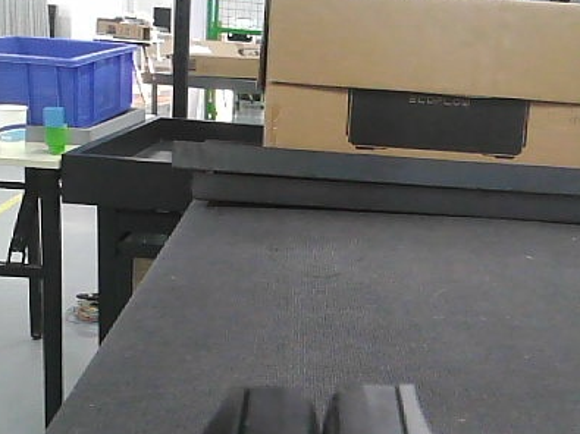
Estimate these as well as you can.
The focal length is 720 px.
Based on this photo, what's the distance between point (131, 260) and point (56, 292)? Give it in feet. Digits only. 0.5
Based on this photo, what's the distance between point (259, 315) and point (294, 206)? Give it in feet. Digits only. 1.3
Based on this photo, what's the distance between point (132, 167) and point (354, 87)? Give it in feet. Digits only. 1.9
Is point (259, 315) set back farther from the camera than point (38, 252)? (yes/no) no
